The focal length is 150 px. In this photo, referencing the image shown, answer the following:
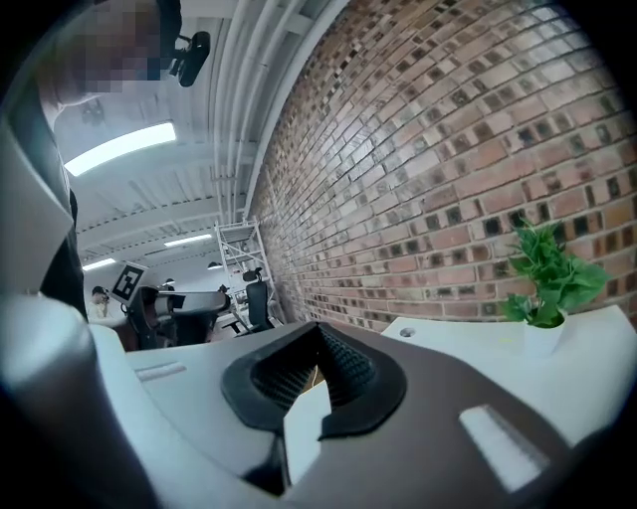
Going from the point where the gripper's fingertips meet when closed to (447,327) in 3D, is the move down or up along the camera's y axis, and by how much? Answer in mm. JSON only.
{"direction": "down", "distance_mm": 203}

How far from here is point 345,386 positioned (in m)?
0.070

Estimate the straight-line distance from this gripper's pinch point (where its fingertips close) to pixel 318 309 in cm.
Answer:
116.0

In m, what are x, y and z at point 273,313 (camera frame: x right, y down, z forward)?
(-0.860, 1.167, 2.598)

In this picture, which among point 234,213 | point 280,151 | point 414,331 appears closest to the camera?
point 414,331

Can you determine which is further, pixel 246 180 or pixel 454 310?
pixel 246 180

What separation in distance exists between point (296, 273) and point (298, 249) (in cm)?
28.6

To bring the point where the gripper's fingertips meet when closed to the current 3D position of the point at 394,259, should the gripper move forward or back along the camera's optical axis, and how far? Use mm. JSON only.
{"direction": "forward", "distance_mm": 445}

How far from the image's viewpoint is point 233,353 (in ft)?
0.203

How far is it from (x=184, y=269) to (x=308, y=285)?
482.2 centimetres

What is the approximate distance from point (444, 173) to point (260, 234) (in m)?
2.327

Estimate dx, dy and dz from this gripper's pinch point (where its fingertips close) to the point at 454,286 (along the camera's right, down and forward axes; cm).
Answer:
(43.6, 6.3, 27.3)

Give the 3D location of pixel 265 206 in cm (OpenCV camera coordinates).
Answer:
(-67.2, -55.0, 175.8)

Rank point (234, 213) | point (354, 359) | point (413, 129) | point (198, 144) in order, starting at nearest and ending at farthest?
point (354, 359)
point (413, 129)
point (198, 144)
point (234, 213)

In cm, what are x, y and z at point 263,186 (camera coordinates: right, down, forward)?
(-68.5, -78.2, 168.3)

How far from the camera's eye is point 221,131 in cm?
131.1

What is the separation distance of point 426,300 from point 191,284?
5574mm

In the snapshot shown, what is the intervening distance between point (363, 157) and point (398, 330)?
69.4cm

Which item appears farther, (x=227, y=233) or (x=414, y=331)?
(x=227, y=233)

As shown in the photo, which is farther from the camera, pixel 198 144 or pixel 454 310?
pixel 198 144

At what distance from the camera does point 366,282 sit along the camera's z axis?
0.698 metres

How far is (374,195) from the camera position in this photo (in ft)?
1.835

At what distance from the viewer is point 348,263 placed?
77.4cm

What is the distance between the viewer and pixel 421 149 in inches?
14.43

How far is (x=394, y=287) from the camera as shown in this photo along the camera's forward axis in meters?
0.574

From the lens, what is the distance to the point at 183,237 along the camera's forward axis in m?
2.978

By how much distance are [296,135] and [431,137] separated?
0.890 m
